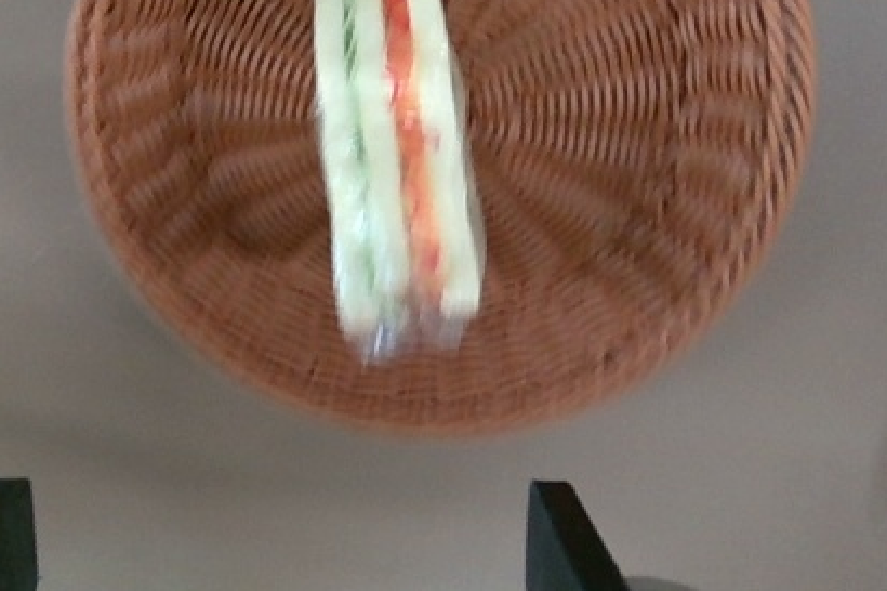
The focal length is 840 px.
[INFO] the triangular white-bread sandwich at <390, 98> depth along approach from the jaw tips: 0.152 meters
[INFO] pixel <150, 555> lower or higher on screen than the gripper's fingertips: lower
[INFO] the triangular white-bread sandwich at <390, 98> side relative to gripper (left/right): right
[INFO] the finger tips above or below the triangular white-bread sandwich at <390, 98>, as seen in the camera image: below
